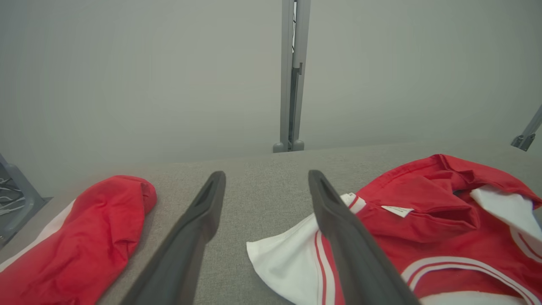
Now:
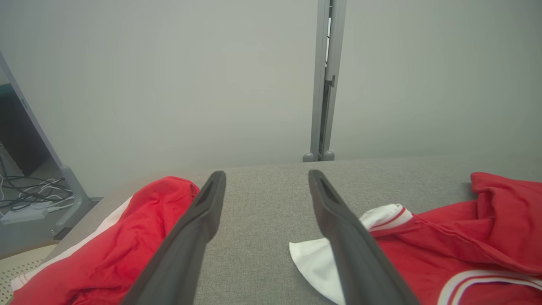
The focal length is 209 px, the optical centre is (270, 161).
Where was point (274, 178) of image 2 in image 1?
[238, 172]
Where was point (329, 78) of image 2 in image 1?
[296, 65]
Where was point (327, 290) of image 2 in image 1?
[283, 290]
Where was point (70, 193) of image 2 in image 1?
[21, 193]
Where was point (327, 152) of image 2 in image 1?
[296, 142]
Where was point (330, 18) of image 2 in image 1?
[296, 3]
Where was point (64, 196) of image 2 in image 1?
[14, 197]
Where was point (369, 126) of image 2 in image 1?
[336, 115]
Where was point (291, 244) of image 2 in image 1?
[249, 243]
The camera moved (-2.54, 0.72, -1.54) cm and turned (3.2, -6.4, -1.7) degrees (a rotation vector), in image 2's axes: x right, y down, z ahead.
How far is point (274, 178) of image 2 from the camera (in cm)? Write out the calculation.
Same point in image 1: (238, 172)
Lens distortion: small
Corrected for the turn = (238, 172) rotated by (-3.2, 6.4, 1.7) degrees = (261, 183)
Shift in x = 261 - 274 = -13 px
Pixels from centre = 261 - 270 = -9 px
Depth = (focal length × move right - pixels from centre × move ahead) / shift = (209 × (-2.54) - (-9) × (-1.54)) / (-13) = (-530.86 - 13.86) / (-13) = -544.72 / (-13) = 41.9 cm
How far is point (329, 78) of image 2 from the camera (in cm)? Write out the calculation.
Same point in image 1: (296, 65)
Lens distortion: small
Corrected for the turn = (296, 65) rotated by (-3.2, 6.4, 1.7) degrees = (322, 78)
Shift in x = 322 - 329 = -7 px, too small to triangulate
Depth by eye ≈ 64.0 cm
